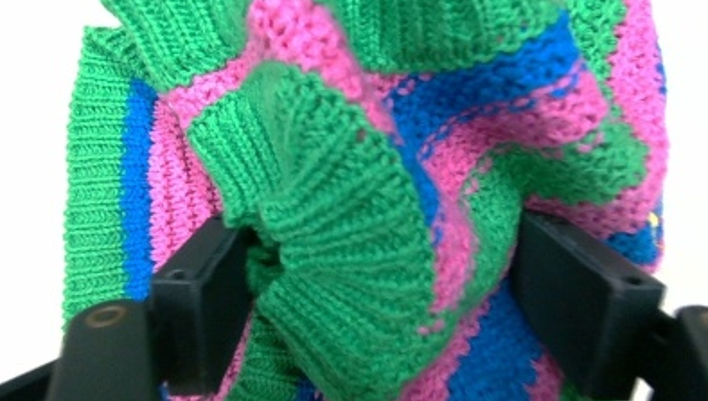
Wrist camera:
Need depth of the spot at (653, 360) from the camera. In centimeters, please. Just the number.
6.2
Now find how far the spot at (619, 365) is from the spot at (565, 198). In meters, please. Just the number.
0.029
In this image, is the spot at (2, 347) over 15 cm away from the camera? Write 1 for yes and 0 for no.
0
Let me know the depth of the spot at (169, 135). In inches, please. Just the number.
3.7
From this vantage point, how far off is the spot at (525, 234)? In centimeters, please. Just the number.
8.0
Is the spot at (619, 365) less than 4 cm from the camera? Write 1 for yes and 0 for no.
0
